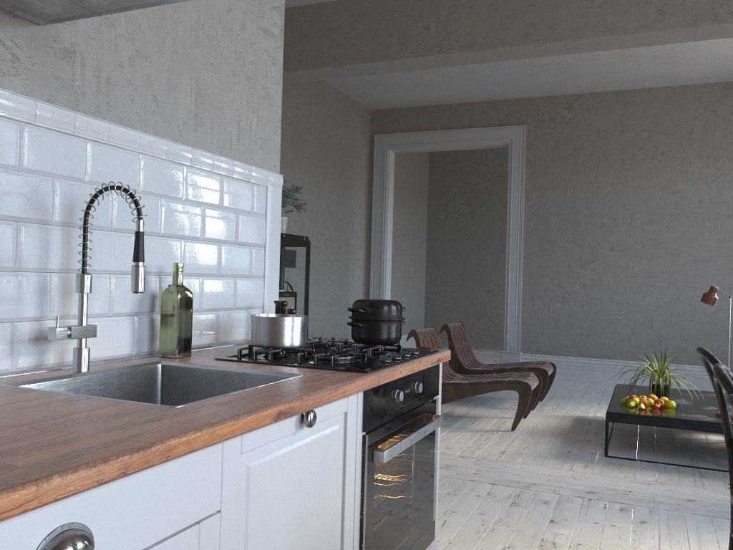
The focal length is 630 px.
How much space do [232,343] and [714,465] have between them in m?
3.22

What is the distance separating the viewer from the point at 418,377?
6.69ft

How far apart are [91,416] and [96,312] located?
721mm

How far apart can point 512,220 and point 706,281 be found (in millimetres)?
2182

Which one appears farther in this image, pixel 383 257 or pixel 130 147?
pixel 383 257

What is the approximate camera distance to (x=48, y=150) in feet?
5.17

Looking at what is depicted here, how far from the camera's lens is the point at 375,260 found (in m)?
8.14

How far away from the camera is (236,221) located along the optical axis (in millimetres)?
2307

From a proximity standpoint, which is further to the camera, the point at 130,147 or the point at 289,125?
the point at 289,125

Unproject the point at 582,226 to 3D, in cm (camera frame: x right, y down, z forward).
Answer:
(214, -55, 722)

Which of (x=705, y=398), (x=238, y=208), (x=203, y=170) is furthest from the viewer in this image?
(x=705, y=398)

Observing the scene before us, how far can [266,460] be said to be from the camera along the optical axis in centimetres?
126

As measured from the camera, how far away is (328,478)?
1.50 metres

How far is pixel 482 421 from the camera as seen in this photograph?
199 inches

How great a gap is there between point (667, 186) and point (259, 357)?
20.1 feet

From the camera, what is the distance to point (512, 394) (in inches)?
248

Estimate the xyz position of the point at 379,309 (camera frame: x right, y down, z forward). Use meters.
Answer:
(-0.05, 0.11, 2.06)

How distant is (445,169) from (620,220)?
12.5ft

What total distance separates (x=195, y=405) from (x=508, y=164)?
22.2 ft

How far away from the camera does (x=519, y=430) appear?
476cm

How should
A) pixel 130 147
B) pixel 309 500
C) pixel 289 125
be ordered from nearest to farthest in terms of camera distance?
1. pixel 309 500
2. pixel 130 147
3. pixel 289 125

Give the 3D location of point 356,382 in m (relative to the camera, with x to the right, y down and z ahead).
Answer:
(-0.09, 0.26, 1.56)

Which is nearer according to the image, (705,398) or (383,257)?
(705,398)
